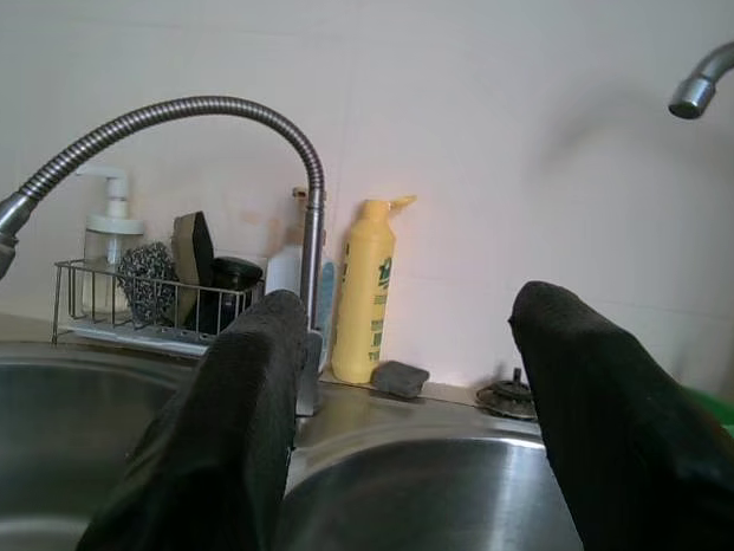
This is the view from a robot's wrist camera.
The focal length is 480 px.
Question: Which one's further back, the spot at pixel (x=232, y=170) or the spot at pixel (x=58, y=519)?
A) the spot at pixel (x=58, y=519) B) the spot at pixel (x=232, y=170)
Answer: B) the spot at pixel (x=232, y=170)

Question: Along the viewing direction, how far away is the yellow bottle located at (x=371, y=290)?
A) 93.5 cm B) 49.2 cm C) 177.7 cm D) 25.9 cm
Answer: B) 49.2 cm

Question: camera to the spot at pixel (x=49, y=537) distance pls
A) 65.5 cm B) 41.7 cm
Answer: B) 41.7 cm

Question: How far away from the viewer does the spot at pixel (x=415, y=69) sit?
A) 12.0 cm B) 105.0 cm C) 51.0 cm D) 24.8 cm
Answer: C) 51.0 cm

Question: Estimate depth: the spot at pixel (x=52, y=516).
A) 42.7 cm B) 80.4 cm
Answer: A) 42.7 cm

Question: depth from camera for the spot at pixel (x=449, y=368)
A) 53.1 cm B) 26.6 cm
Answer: A) 53.1 cm

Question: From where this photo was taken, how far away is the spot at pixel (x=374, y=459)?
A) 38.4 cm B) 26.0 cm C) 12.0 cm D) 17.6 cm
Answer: A) 38.4 cm

